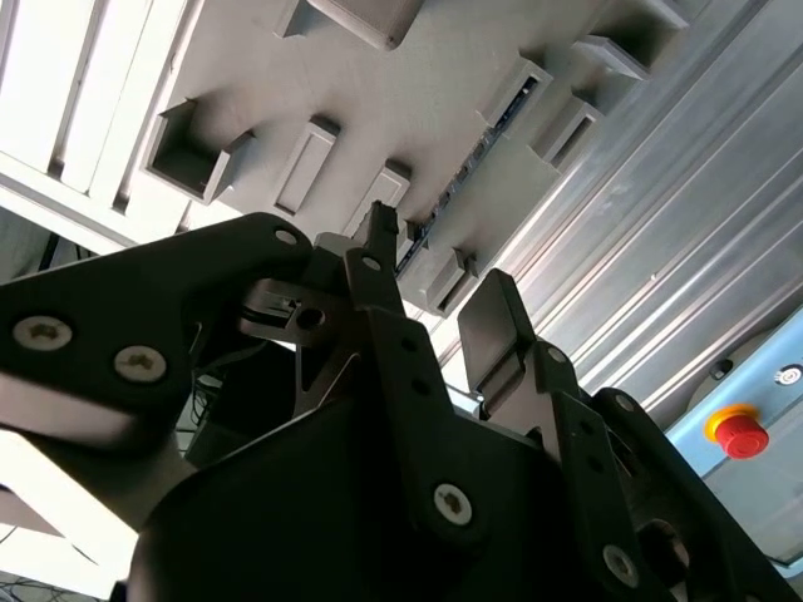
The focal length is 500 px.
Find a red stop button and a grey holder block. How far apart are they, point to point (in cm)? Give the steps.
Red stop button: at (743, 438), depth ≈ 32.3 cm
Grey holder block: at (597, 47), depth ≈ 22.4 cm
Difference in the image plane ≈ 24.7 cm
Depth difference = 32.3 - 22.4 = 9.9 cm
Total distance = √(difference in the image plane² + depth difference²) = √(24.7² + 9.9²) = 26.6 cm
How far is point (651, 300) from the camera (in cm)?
33.7
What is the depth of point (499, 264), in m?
0.324
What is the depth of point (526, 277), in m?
0.330
